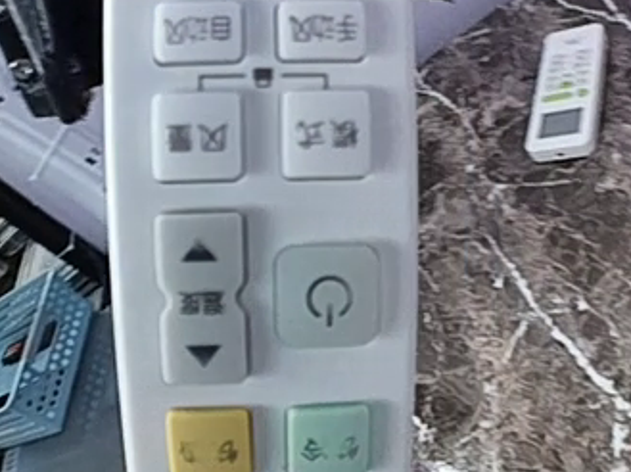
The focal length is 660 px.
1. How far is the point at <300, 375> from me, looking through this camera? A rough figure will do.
The depth is 0.08 meters.
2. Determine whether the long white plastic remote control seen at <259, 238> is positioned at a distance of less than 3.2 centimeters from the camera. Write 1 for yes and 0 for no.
0
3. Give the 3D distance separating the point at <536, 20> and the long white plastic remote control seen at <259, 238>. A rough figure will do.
Around 0.61 meters, point to point.
